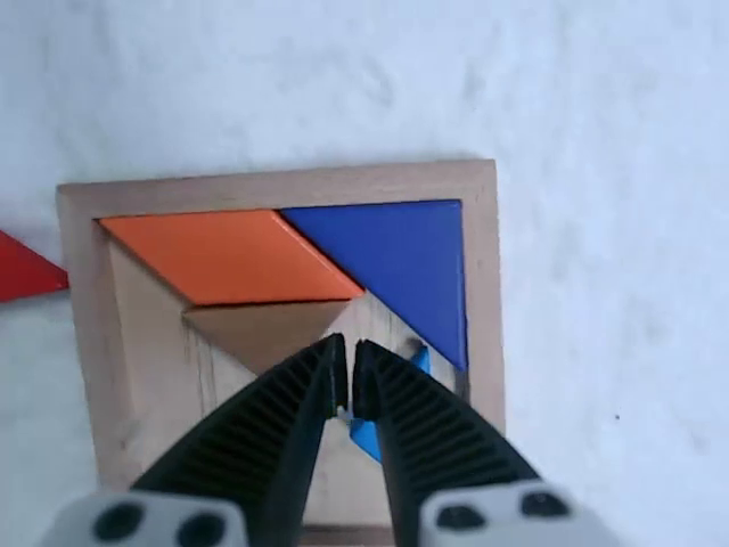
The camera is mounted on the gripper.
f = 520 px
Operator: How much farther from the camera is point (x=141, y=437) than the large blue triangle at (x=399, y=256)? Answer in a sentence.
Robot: Point (x=141, y=437) is 2.5cm farther back.
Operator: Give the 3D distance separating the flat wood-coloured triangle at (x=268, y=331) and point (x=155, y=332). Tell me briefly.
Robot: About 3.8cm, straight-line.
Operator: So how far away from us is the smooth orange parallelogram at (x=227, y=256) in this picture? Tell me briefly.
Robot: Looks like 15.2cm.
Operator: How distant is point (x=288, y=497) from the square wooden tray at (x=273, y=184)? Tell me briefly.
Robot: 8.4cm
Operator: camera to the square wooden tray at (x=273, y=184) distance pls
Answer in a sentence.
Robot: It's about 14.4cm away.
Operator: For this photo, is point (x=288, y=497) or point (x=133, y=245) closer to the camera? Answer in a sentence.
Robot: The nearer one is point (x=288, y=497).
